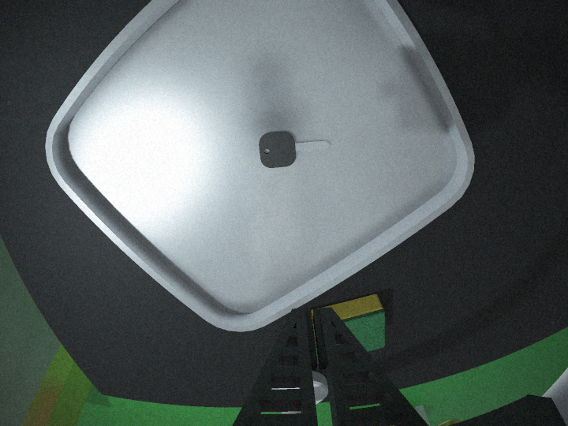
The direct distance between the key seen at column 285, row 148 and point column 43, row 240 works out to 28.0 centimeters.
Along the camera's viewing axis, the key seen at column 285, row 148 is 22.0 centimeters out.
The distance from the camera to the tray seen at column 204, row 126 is 21.1 centimeters.
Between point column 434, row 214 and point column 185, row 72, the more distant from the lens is point column 434, row 214.
